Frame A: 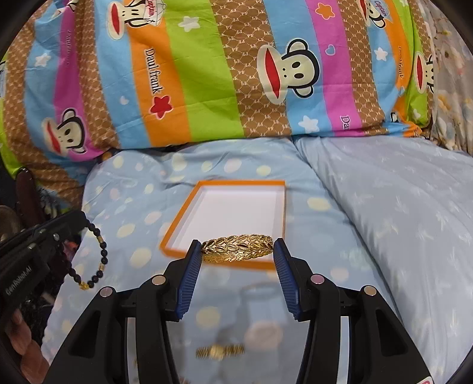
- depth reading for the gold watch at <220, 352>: 0.162 m.
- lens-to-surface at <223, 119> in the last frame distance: 0.508 m.
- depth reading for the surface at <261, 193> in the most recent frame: 0.414 m.
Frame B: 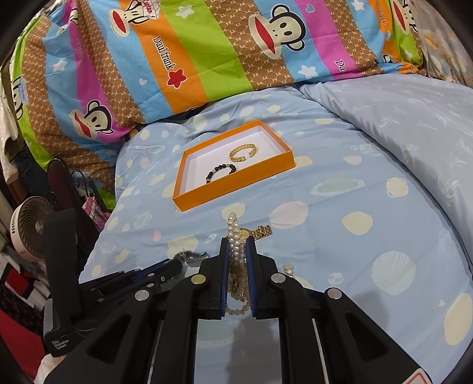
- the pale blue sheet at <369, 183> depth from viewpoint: 0.194 m.
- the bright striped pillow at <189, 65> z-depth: 0.480 m.
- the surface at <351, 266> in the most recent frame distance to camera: 0.139 m.
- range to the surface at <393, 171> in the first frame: 0.340 m.
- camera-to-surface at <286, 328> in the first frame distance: 0.179 m.
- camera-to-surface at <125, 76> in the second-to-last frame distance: 0.402 m.
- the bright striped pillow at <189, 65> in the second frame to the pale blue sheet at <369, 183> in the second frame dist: 0.613 m.
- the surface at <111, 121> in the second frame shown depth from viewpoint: 0.561 m.
